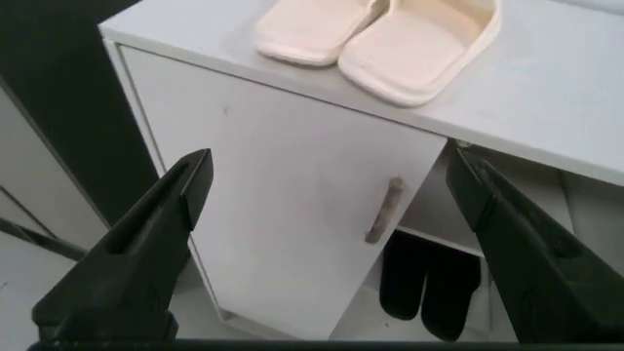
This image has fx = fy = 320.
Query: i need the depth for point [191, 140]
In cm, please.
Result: Roughly 36.2 centimetres.
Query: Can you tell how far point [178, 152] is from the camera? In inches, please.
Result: Roughly 15.1 inches.
